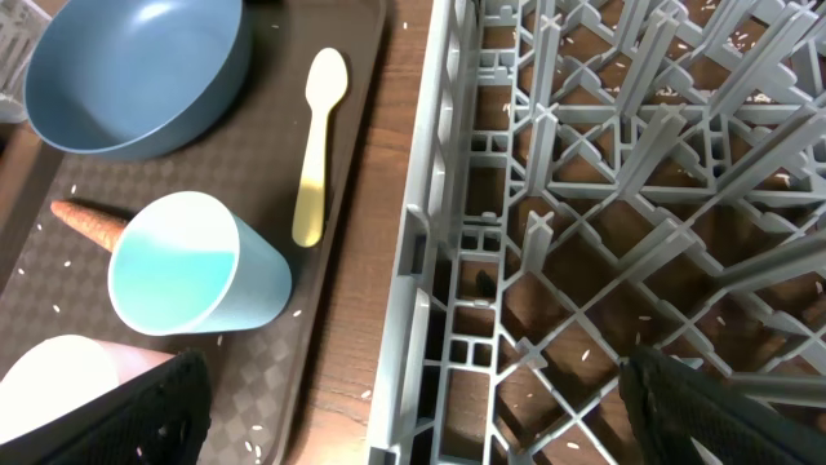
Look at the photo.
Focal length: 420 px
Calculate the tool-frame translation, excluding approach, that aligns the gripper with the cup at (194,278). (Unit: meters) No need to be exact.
0.14 m to the left and 0.06 m down
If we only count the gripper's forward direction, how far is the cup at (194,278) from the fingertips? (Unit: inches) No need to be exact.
about 6 in
